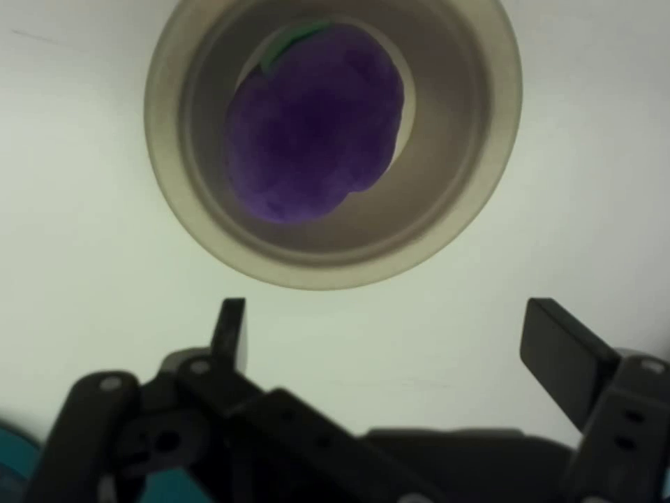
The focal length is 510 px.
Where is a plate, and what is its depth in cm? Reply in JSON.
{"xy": [320, 275], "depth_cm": 25.1}
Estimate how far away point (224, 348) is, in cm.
12.7
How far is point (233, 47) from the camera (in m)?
0.21
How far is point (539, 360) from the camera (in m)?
0.15
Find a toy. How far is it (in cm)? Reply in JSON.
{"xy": [315, 126], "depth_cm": 19.7}
